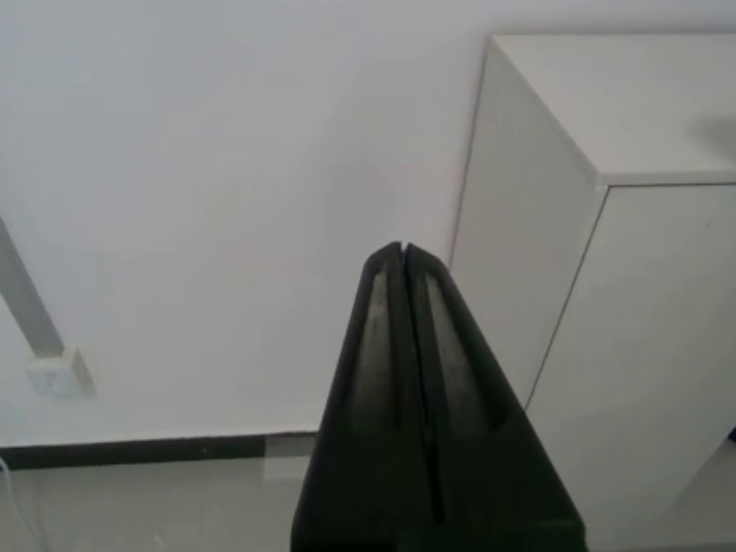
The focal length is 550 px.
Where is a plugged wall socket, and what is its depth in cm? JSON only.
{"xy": [59, 374], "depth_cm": 84.8}
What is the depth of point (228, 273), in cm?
77.6
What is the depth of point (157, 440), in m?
1.022
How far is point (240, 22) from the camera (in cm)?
56.2
